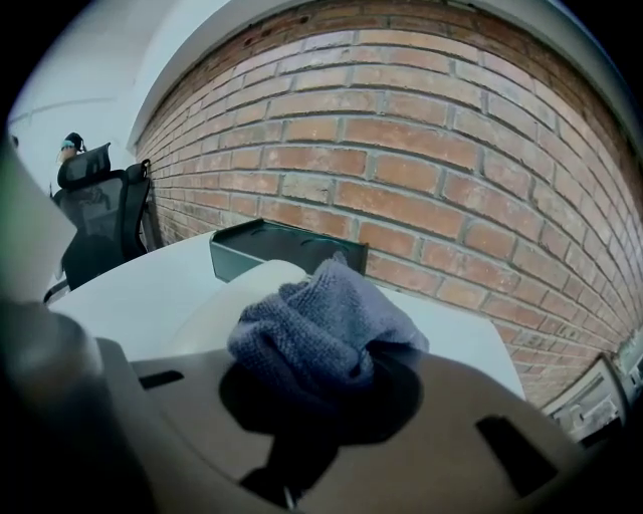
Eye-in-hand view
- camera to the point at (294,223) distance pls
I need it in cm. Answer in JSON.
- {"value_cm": 32.7}
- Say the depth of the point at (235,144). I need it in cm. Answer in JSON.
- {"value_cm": 31.5}
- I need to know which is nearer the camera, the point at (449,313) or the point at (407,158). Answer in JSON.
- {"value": "point at (407,158)"}
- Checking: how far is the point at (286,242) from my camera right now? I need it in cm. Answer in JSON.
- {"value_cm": 25.5}
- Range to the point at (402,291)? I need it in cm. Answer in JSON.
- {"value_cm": 28.3}
